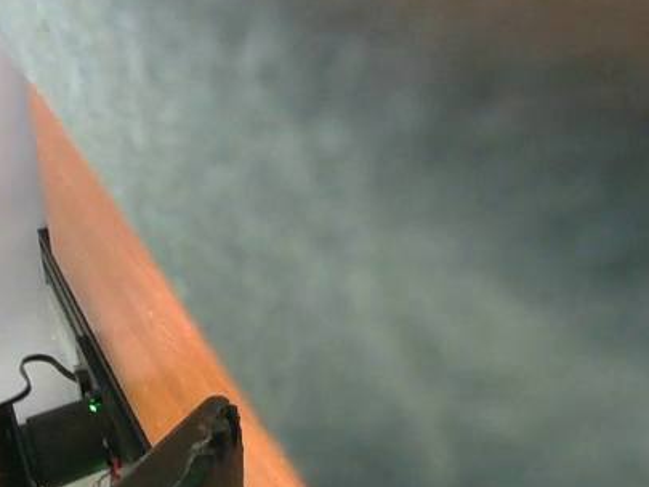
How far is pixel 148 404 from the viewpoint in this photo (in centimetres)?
45.3

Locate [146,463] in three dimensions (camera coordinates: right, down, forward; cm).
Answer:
(-1.9, 2.4, 7.1)

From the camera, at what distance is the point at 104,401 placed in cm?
54.0

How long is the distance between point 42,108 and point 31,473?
0.30 meters

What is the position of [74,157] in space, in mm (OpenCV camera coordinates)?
(-189, -65, 477)

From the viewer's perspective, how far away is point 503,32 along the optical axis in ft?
0.27

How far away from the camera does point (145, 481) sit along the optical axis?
6.7 cm

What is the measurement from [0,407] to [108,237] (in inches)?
7.39

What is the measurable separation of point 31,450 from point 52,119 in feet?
0.88

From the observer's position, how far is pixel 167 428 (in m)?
0.41

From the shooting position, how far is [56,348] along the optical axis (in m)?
0.80

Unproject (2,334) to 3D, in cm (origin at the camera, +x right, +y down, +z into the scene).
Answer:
(-39.5, 11.0, 78.4)

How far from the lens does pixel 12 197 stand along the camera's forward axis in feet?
2.34

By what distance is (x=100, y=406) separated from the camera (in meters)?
0.54

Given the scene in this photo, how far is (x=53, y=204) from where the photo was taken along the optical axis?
2.041 feet
